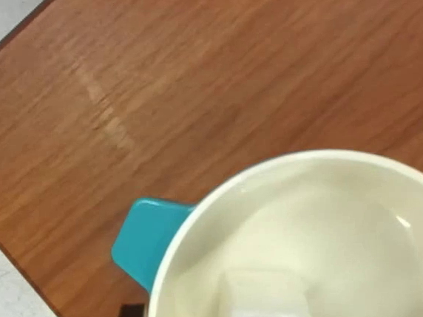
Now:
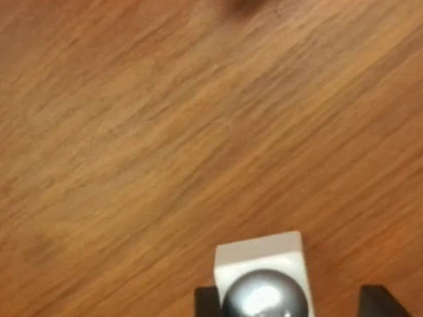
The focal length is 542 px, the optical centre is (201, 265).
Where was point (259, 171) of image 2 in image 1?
out of view
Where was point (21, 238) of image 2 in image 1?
[422, 24]
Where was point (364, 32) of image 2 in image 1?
out of view
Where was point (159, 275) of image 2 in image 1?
out of view
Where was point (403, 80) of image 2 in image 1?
out of view
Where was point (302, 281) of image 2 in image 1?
moved
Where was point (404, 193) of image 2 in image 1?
out of view
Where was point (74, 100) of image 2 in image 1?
out of view
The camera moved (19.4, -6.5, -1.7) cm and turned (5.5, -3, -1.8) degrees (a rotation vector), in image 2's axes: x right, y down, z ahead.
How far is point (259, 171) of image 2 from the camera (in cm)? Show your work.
In image 1: out of view, so can't triangulate
Depth ≈ 23.8 cm
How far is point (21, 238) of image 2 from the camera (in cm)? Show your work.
In image 1: (422, 24)
Lens distortion: small
With the camera's turn undone = (422, 24) rotated by (-5.5, 3, 1.8) degrees = (454, 87)
Disparity in x = 454 - 21 = 433 px
Pixels from centre = 454 - 201 = 253 px
Depth = (focal length · move right - pixels from centre · move ahead) / disparity = (542 · 19.4 - 253 · (-1.7)) / 433 = (10514.8 - (-430.1)) / 433 = 10944.9 / 433 = 25.3 cm
